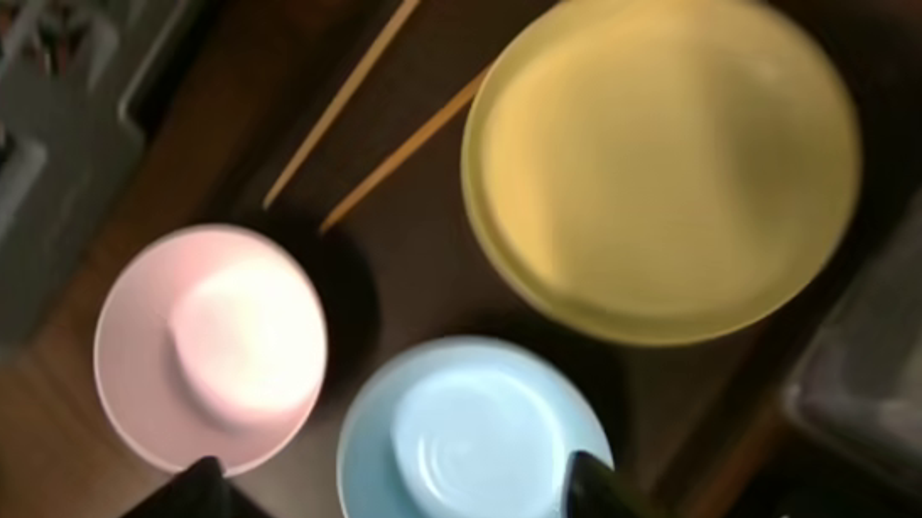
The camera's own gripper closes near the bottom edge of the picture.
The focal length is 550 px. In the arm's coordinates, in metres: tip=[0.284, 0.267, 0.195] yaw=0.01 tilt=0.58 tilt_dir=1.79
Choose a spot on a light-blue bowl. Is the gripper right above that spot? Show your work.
Light-blue bowl: at (470, 420)
Spot straight below the gripper: (437, 420)
Offset right in the picture ≈ 0.017 m
Offset up in the picture ≈ 0.000 m
Picture right, in the arm's axes = (cos(yaw), sin(yaw)) = (cos(0.01), sin(0.01)) = (1.000, 0.010)
Picture up, in the arm's axes = (-sin(yaw), cos(yaw)) = (-0.010, 1.000)
Move = offset right × picture right + offset up × picture up = 0.017 × (1.000, 0.010) + 0.000 × (-0.010, 1.000) = (0.017, 0.000) m
New position = tip + move = (0.284, 0.267) + (0.017, 0.000) = (0.301, 0.267) m
Length of the move = √(0.017² + 0.000²) = 0.017 m
Lined up (within 0.02 m)? 0.017 < 0.02, so yes
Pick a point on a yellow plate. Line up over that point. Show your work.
Yellow plate: at (662, 149)
Spot straight below the gripper: (437, 420)
Offset right in the picture ≈ 0.119 m
Offset up in the picture ≈ 0.142 m
Picture right, in the arm's axes = (cos(yaw), sin(yaw)) = (cos(0.01), sin(0.01)) = (1.000, 0.010)
Picture up, in the arm's axes = (-sin(yaw), cos(yaw)) = (-0.010, 1.000)
Move = offset right × picture right + offset up × picture up = 0.119 × (1.000, 0.010) + 0.142 × (-0.010, 1.000) = (0.118, 0.143) m
New position = tip + move = (0.284, 0.267) + (0.118, 0.143) = (0.402, 0.410) m
Length of the move = √(0.118² + 0.143²) = 0.185 m
Already lined up (within 0.02 m)? 0.185 ≥ 0.02, so no
